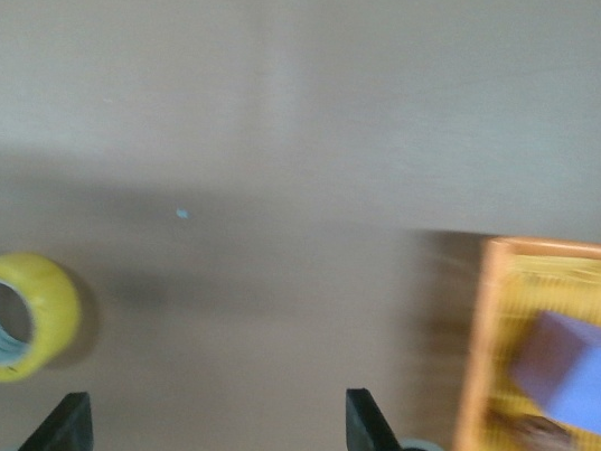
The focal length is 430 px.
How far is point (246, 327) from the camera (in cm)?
39.7
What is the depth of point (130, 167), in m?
0.395
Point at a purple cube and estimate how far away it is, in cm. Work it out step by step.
Pixel: (557, 368)
Edges: (552, 418), (583, 322)
Apparent size = √((583 − 552)² + (418 − 322)²) = 101 px
Real size ≈ 7.5 cm
Distance from the camera = focal length × real size / apparent size = 430 × 7.5 / 101 = 31.9 cm
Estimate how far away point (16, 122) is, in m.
0.405
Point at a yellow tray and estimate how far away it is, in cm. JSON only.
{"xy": [531, 275], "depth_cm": 34.2}
